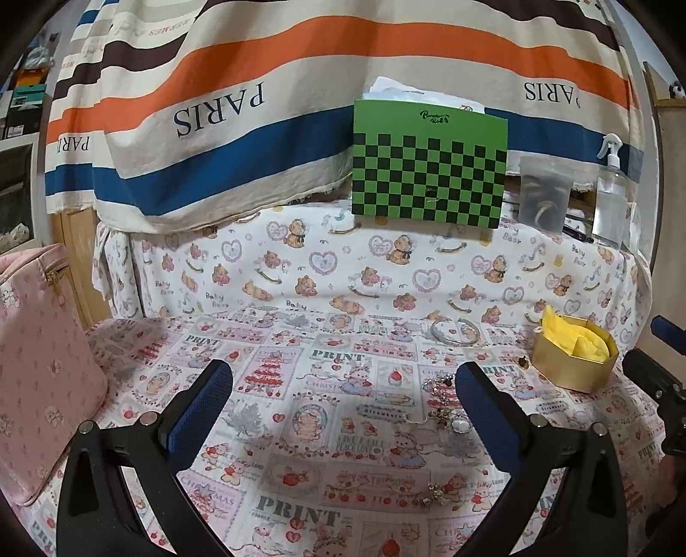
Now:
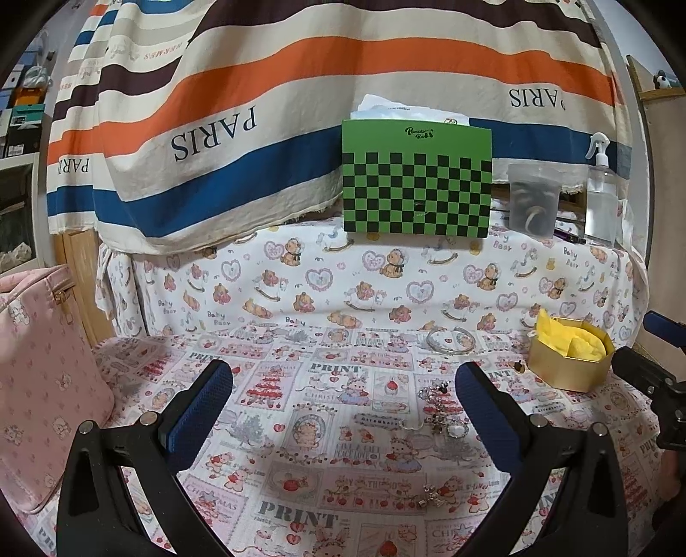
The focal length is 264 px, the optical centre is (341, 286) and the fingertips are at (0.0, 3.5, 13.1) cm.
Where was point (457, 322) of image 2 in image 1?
[462, 313]
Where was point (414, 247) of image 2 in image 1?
[423, 234]
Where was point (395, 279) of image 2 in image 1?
[401, 266]
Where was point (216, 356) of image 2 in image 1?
[214, 341]
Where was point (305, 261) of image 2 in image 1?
[310, 243]
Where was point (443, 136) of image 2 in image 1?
[458, 122]
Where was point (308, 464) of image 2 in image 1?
[308, 457]
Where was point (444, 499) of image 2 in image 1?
[449, 497]
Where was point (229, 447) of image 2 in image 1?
[225, 437]
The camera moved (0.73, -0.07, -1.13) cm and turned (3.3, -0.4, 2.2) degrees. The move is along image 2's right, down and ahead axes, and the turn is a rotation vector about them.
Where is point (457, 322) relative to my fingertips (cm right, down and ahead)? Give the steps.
Same point in image 1: (462, 313)
Lens distortion: small
Corrected for the turn = (462, 313) rotated by (-3.3, 0.4, -2.2) degrees = (466, 324)
Parallax in x = 466 − 457 = 9 px, too small to triangulate
Depth ≈ 34.3 cm
Right of the camera ≈ 16.3 cm
Down from the camera ≈ 5.2 cm
Offset = (right, down, depth) − fingertips = (16.3, 5.2, 34.3) − (0.0, 3.5, 13.1) = (16.3, 1.7, 21.2) cm
Would the fingertips close on that exact spot? no
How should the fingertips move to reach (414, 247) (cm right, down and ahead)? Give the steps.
Same point in image 1: (423, 234)
Lens distortion: small
Corrected for the turn = (423, 234) rotated by (-3.3, 0.4, -2.2) degrees = (422, 246)
Parallax in x = 422 − 414 = 8 px, too small to triangulate
Depth ≈ 31.2 cm
Right of the camera ≈ 8.9 cm
Down from the camera ≈ -4.7 cm
Offset = (right, down, depth) − fingertips = (8.9, -4.7, 31.2) − (0.0, 3.5, 13.1) = (8.9, -8.2, 18.1) cm
Would the fingertips close on that exact spot? no
